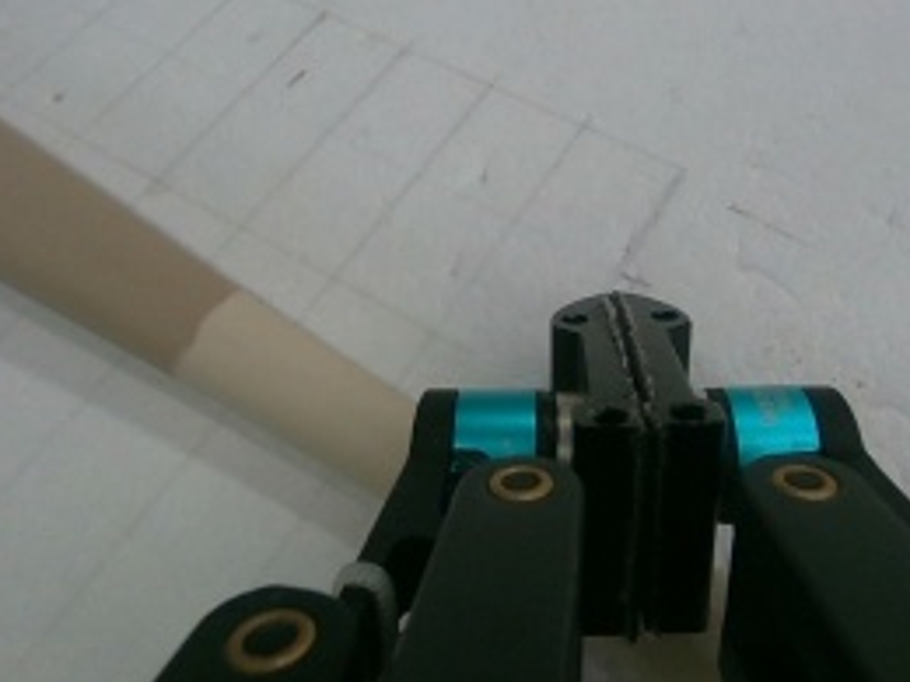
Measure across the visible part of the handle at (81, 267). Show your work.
Actual size ≈ 2.1 cm
Opposite edges: (57, 310), (121, 201)
Size in the image = √((121 − 57)² + (310 − 201)²) = 126 px
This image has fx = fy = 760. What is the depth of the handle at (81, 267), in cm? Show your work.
Distance from the camera = focal length × actual size / size in the image = 760 × 2.1 / 126 = 12.7 cm
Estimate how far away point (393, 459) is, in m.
0.10
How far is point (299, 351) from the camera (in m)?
0.11
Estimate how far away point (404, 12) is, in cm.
15.0
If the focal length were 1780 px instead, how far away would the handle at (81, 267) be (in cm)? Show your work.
Distance from the camera = focal length × actual size / size in the image = 1780 × 2.1 / 126 = 29.7 cm
